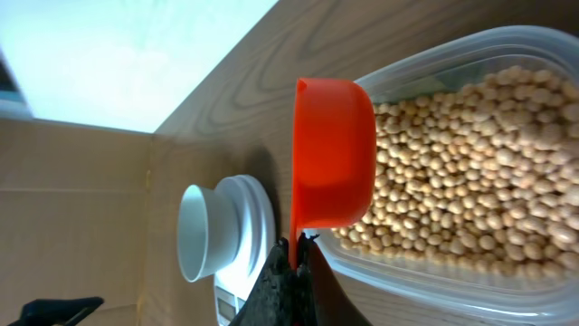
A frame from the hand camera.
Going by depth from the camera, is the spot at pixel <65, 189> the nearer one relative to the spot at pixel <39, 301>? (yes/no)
No

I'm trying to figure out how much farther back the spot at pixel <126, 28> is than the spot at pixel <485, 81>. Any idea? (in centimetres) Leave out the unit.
34.6

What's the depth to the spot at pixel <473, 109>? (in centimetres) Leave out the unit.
14.6

